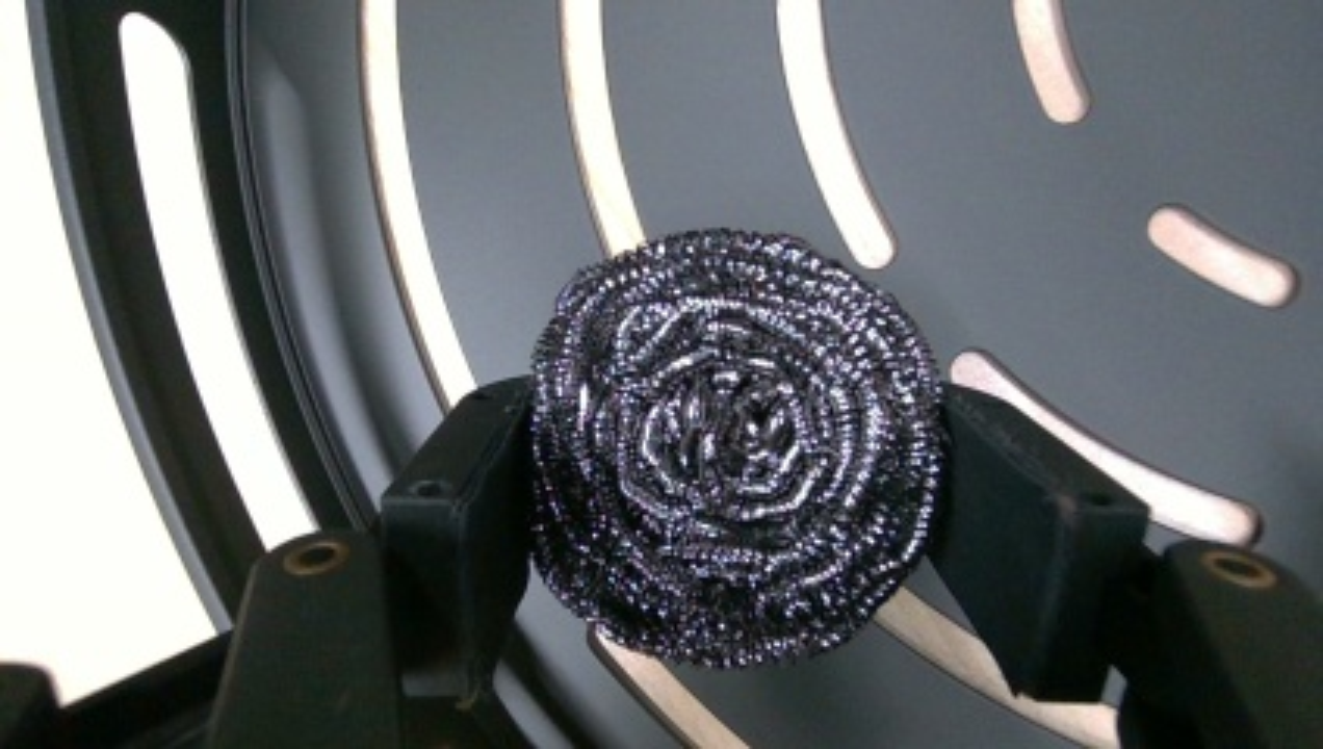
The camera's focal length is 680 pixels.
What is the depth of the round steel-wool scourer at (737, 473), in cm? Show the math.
Actual size ≈ 4.8 cm
Edge pixels: (737, 232), (737, 666)
Size in the image = 666 − 232 = 434 px
Depth = focal length × actual size ÷ size in the image = 680 × 4.8 ÷ 434 = 7.5 cm
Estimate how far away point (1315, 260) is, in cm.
11.2
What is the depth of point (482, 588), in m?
0.070
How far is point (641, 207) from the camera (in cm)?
12.6
